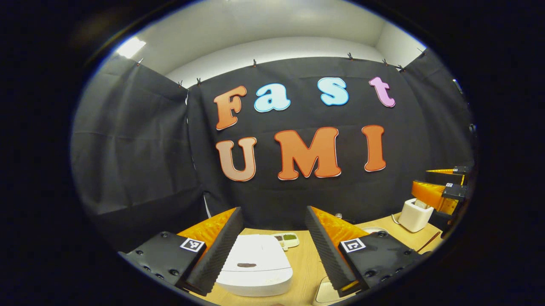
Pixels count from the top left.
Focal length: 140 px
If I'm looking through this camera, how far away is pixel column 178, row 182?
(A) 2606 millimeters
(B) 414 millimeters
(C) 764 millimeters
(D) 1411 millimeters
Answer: (C) 764 millimeters
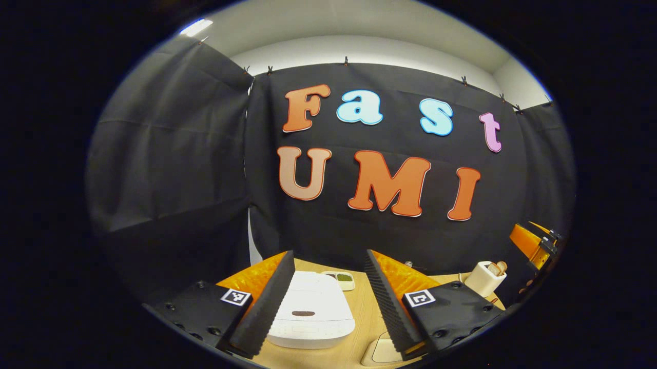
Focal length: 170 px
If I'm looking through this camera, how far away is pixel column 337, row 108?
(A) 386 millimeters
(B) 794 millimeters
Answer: (B) 794 millimeters
